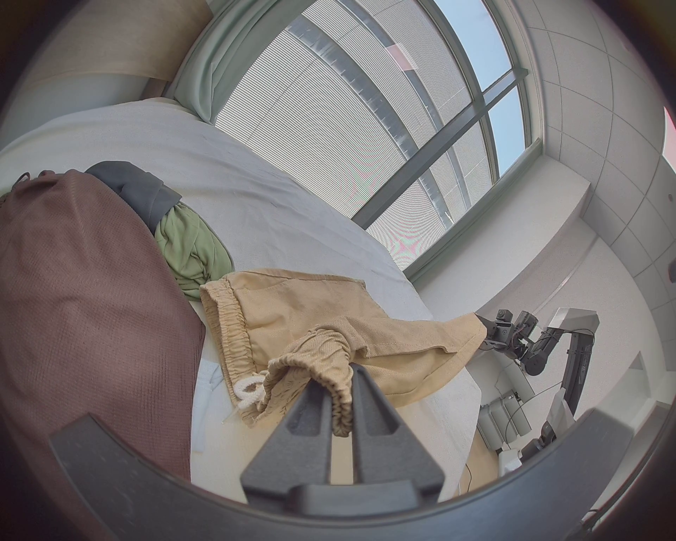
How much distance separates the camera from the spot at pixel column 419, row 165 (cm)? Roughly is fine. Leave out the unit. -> 127
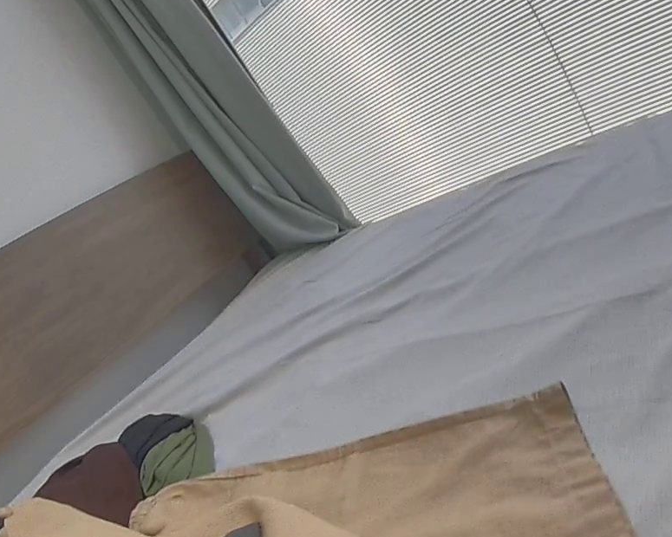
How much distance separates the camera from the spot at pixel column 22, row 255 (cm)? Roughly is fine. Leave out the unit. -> 95
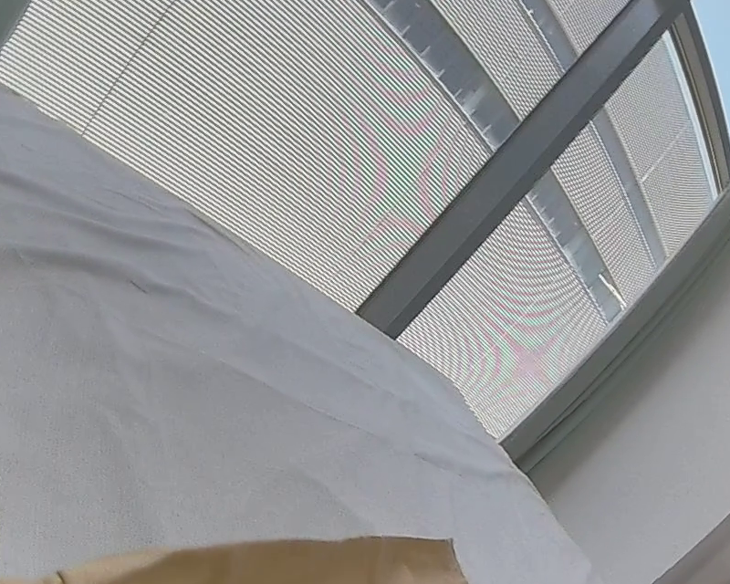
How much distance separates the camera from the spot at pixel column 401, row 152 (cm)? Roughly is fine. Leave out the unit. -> 141
